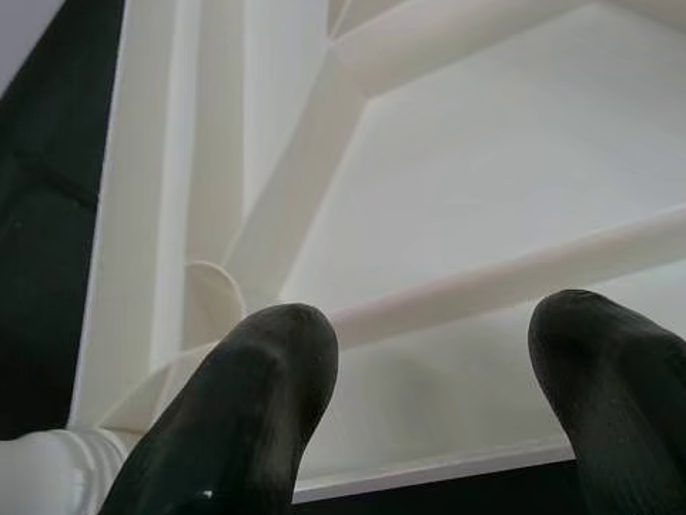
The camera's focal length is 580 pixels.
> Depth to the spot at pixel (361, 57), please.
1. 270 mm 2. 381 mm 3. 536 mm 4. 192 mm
4.
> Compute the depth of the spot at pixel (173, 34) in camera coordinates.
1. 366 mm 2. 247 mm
2.
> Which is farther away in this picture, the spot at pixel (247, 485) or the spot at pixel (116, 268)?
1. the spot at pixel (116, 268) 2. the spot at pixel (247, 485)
1.
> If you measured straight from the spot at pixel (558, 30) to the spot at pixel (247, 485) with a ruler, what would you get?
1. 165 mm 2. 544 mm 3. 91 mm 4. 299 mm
1.
